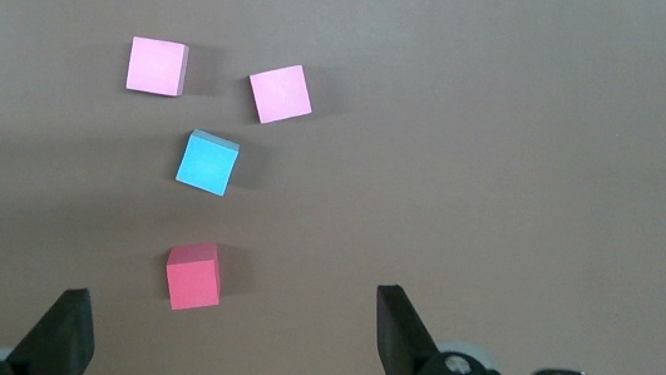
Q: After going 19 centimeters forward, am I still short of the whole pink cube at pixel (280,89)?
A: Yes.
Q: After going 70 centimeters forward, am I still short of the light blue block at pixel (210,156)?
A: No.
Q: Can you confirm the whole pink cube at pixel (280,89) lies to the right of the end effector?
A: Yes.
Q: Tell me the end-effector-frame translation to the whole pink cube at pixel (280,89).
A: Right: 3.0 centimeters; up: 4.4 centimeters; forward: 42.1 centimeters.
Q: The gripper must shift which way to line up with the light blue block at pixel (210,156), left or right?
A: Left.
